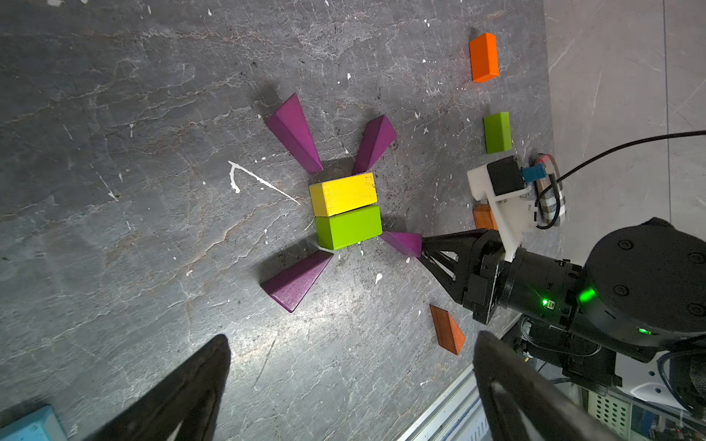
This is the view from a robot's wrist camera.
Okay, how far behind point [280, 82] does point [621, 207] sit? Around 35.1 cm.
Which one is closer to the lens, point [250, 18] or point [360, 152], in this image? Point [250, 18].
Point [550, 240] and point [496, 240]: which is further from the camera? Point [550, 240].
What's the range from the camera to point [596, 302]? Around 17.1 cm.
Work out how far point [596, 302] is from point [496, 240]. Around 8.0 cm.
